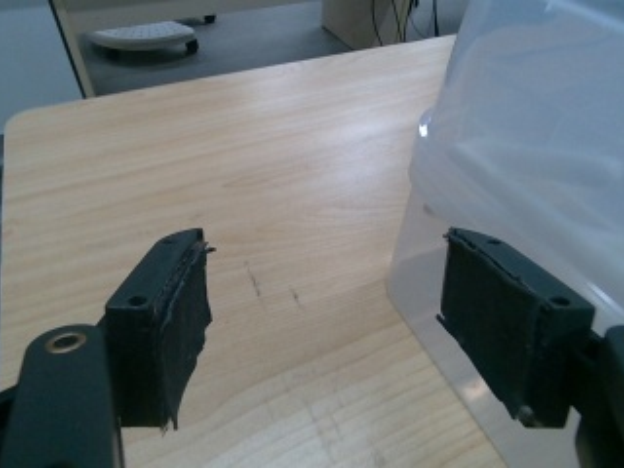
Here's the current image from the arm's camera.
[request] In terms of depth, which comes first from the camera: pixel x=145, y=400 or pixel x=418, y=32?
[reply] pixel x=145, y=400
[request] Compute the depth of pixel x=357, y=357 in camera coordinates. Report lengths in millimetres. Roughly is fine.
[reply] 240
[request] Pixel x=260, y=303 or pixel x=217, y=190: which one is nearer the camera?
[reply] pixel x=260, y=303
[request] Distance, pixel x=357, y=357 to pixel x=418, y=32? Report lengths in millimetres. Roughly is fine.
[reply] 1917
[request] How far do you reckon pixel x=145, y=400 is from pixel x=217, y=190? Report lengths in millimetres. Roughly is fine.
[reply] 269
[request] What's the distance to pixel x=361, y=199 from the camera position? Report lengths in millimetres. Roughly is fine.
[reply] 332
